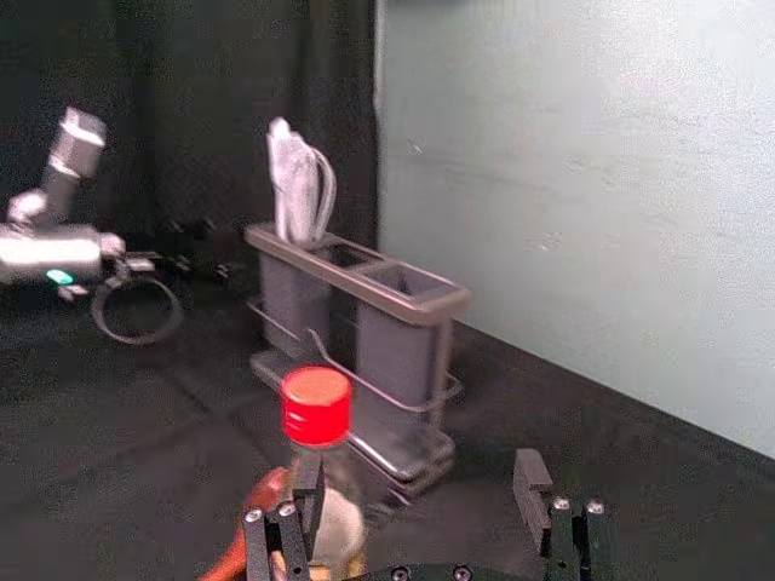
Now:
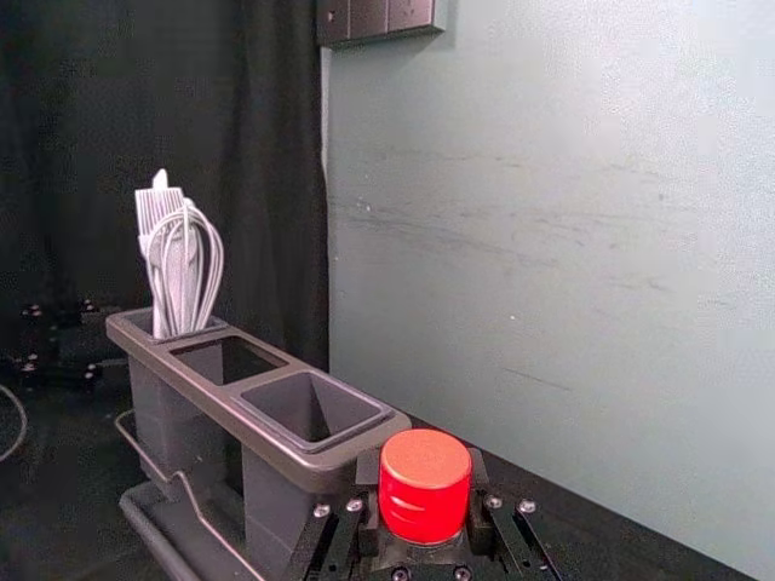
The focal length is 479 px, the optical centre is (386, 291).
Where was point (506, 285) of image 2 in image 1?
[539, 218]
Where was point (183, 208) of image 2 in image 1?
[305, 150]
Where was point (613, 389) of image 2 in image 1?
[627, 309]
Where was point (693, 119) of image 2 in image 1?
[715, 70]
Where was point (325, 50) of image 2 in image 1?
[380, 0]
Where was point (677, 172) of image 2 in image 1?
[697, 119]
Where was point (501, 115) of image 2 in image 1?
[543, 64]
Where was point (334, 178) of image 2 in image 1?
[386, 120]
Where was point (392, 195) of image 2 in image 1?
[440, 136]
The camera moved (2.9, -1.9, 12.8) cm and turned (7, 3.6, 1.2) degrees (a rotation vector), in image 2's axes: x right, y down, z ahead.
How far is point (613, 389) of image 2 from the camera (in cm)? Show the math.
Same point in image 1: (627, 309)
Lens distortion: small
Without the rotation = (627, 309) rotated by (-7, -3.6, -1.2) degrees = (594, 362)
Parallax in y = 362 - 389 = -27 px
Pixels from centre = 362 - 291 = 71 px
Depth = (focal length * move down - pixels from centre * move ahead) / parallax = (479 * (-1.9) - 71 * 12.8) / (-27) = (-910.1 - 908.8) / (-27) = -1818.9 / (-27) = 67.4 cm
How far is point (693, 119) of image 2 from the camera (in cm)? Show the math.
Same point in image 1: (715, 70)
Lens distortion: small
Without the rotation = (715, 70) rotated by (-7, -3.6, -1.2) degrees = (655, 139)
Parallax in x = 655 - 693 = -38 px
Pixels from centre = 655 - 386 = 269 px
Depth = (focal length * move right - pixels from centre * move ahead) / parallax = (479 * 2.9 - 269 * 12.8) / (-38) = (1389.1 - 3443.2) / (-38) = -2054.1 / (-38) = 54.1 cm
